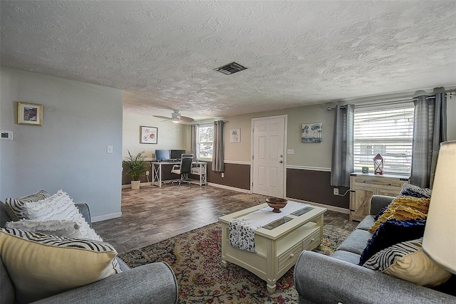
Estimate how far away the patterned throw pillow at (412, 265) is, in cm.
84.5
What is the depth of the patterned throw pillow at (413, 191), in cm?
210.0
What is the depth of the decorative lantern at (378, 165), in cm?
356.1
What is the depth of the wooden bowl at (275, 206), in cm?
235.4
